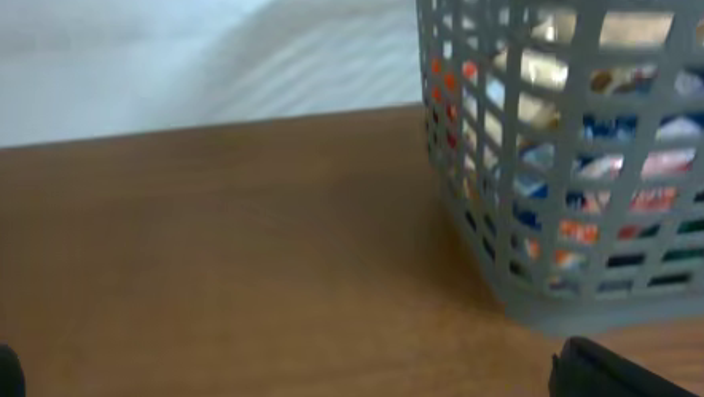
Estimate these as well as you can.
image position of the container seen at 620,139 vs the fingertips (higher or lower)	higher
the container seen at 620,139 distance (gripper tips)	22.1 cm
